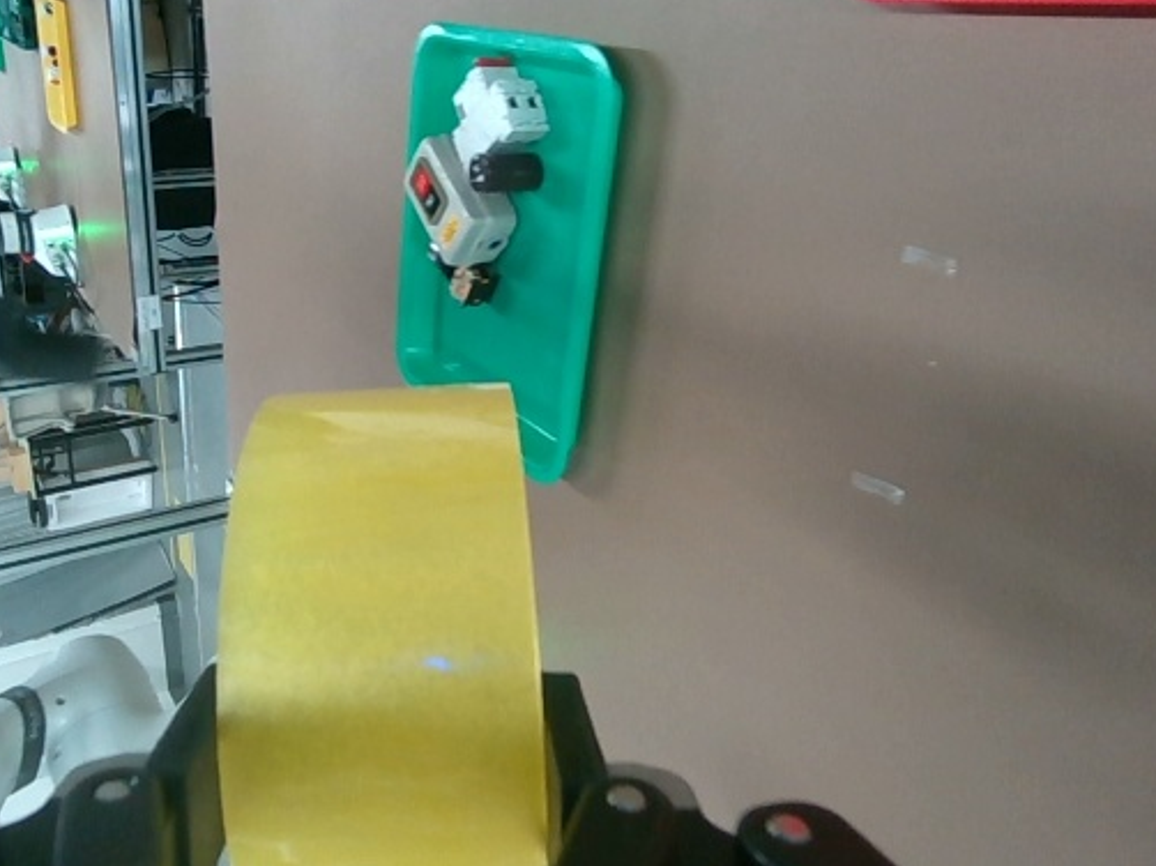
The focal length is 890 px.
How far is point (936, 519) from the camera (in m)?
0.467
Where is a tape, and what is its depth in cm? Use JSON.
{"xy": [376, 664], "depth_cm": 14.3}
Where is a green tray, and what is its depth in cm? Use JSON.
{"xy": [526, 342], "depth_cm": 73.9}
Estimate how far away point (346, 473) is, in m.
0.165
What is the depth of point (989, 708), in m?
0.459
